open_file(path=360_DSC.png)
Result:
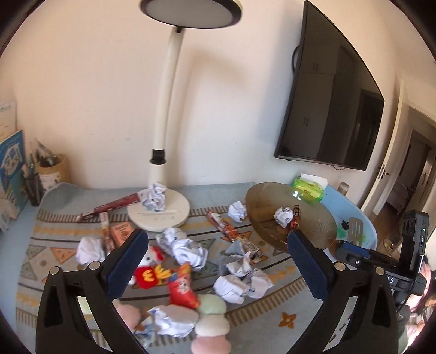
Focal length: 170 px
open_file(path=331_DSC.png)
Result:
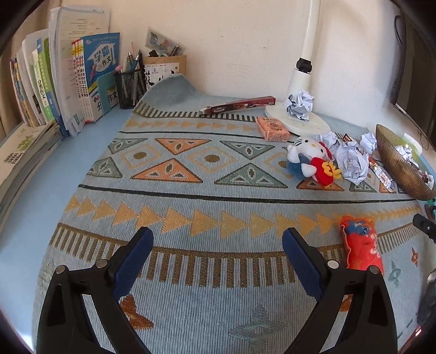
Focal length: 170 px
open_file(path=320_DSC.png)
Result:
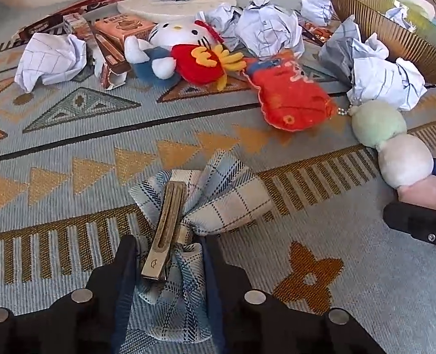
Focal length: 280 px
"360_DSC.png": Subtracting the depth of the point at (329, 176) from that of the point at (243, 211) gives -419 mm.
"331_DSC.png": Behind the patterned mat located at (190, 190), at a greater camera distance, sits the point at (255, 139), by 80 mm.
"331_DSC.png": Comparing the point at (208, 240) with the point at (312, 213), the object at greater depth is the point at (312, 213).
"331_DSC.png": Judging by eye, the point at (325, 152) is 195 mm from the camera.
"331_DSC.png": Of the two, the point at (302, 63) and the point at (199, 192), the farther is the point at (302, 63).
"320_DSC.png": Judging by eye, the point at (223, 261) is 101 mm from the camera.
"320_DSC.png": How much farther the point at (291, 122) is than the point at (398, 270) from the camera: 43 mm.
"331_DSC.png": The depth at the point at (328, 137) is 226 mm.
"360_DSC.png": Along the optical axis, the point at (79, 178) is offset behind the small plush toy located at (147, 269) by 140 mm.
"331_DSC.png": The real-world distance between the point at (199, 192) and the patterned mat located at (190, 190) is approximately 9 mm.
